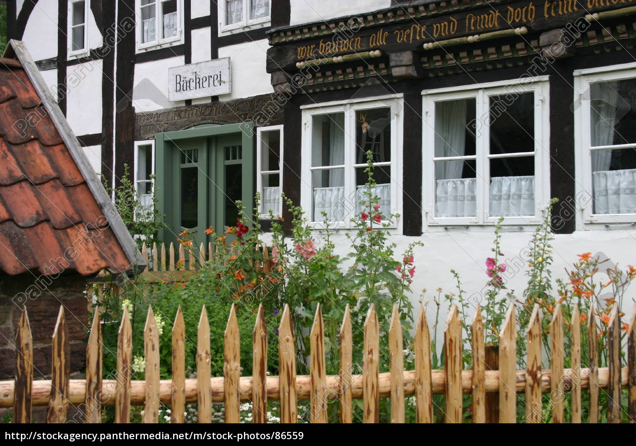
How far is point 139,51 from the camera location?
9.89m

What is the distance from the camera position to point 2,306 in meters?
2.65

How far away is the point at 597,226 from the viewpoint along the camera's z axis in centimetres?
585

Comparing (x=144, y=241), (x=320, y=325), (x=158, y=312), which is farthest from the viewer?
(x=144, y=241)

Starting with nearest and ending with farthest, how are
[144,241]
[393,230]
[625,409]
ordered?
[625,409] < [393,230] < [144,241]

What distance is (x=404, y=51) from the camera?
271 inches

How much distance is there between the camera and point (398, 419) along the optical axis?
8.68 feet

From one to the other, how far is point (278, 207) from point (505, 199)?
10.6ft

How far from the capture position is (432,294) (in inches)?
260

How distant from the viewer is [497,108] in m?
6.54

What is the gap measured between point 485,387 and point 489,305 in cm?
244

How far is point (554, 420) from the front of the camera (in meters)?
2.78

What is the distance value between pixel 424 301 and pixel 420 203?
1078 mm

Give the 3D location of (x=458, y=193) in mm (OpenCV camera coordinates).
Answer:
(1502, -315, 6703)

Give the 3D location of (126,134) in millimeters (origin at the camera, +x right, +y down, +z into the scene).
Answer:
(-3073, -1418, 10094)

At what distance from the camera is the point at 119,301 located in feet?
14.5

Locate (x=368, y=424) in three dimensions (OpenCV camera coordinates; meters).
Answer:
(0.20, 0.82, 2.54)

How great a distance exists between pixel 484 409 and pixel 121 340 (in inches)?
61.3

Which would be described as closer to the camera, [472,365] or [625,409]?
[472,365]

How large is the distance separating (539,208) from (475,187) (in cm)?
71

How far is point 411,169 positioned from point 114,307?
3.86 meters

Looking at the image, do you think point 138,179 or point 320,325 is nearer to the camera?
point 320,325

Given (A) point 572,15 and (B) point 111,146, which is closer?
(A) point 572,15
